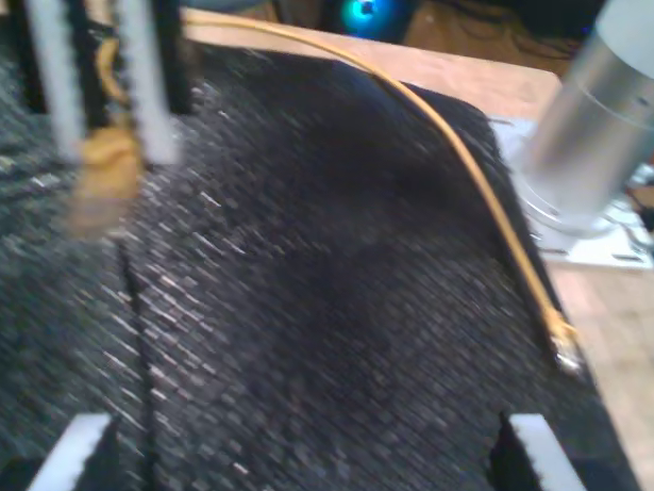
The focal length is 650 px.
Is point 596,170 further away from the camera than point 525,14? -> no
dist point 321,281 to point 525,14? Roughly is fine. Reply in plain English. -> About 2.01 m.
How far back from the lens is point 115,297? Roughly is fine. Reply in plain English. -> Roughly 0.32 m from the viewpoint.
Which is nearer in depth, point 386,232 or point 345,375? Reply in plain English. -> That's point 345,375.
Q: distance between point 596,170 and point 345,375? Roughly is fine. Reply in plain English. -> It's about 0.28 m.
